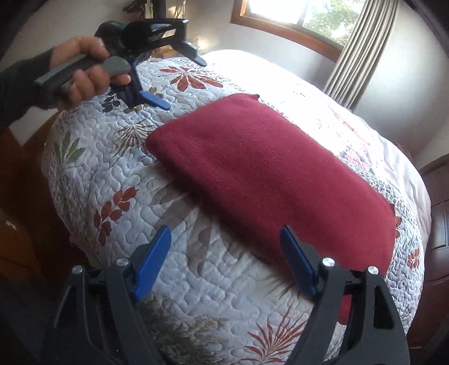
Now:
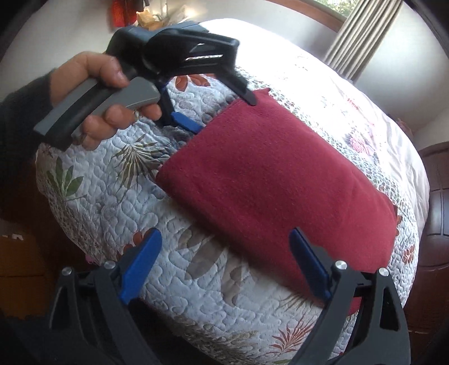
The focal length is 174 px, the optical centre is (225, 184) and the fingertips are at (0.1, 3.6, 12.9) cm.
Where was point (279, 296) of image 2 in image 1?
[255, 273]
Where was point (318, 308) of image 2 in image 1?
[308, 302]
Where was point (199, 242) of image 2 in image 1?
[172, 199]
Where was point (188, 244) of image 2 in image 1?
[162, 201]
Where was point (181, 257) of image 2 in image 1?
[152, 213]
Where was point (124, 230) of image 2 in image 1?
[108, 190]
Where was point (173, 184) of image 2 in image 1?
[159, 146]
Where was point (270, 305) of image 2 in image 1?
[244, 283]
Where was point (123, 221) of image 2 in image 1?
[109, 183]
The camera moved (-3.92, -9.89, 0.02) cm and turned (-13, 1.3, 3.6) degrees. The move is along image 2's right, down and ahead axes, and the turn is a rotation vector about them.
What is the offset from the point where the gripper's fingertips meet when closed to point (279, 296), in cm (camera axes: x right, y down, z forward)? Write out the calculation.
In image 1: (255, 273)
Lens distortion: too large to triangulate
Estimated depth ≈ 19.7 cm
Right of the camera ≈ 7.4 cm
Down from the camera ≈ 15.6 cm
Offset = (right, down, depth) - fingertips = (7.4, 15.6, 19.7) - (0.1, 3.6, 12.9) = (7.3, 12.0, 6.8) cm
Between the fingers? no
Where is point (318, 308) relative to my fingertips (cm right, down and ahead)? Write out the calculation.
In image 1: (308, 302)
Lens distortion: too large to triangulate
Estimated depth ≈ 19.5 cm
Right of the camera ≈ 15.0 cm
Down from the camera ≈ 19.9 cm
Offset = (right, down, depth) - fingertips = (15.0, 19.9, 19.5) - (0.1, 3.6, 12.9) = (14.9, 16.3, 6.6) cm
Between the fingers? no
